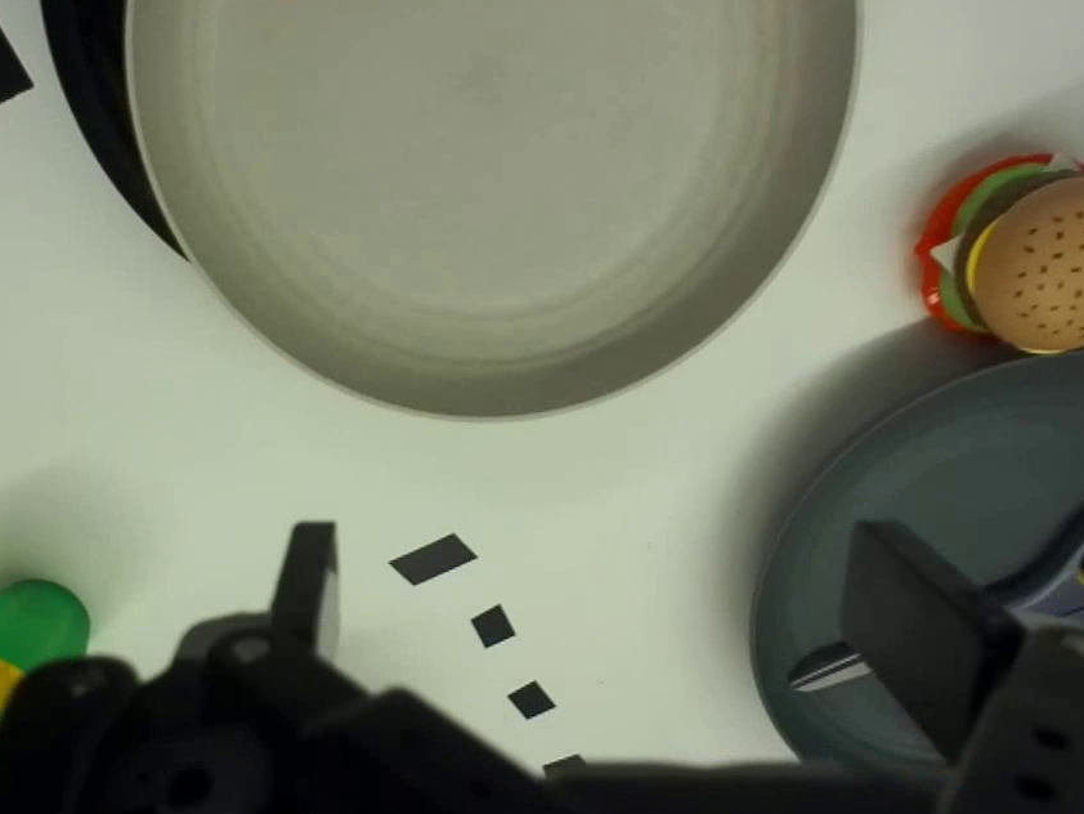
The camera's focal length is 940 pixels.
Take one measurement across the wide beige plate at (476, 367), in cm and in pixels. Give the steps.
Physical span ≈ 24.1 cm
Edge pixels: (155, 191), (820, 191)
Span in pixels = 820 - 155 = 665 px
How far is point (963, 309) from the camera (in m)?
0.39
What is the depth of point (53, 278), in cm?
41.8
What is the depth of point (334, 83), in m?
0.36
